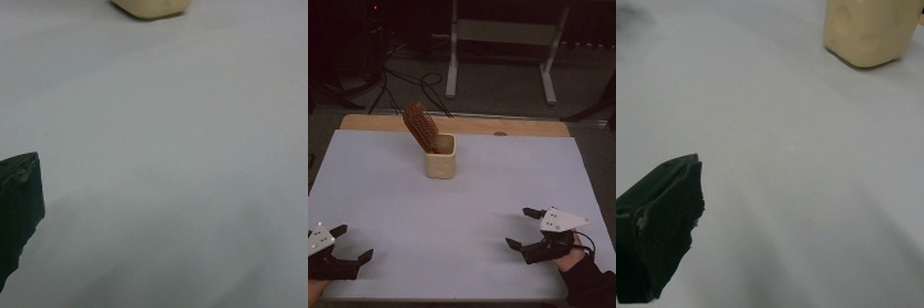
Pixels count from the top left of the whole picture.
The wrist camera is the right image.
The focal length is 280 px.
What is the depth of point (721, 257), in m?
0.167
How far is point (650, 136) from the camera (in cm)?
23.3
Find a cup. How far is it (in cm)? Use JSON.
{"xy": [870, 32], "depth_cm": 28.0}
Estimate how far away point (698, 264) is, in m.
0.163
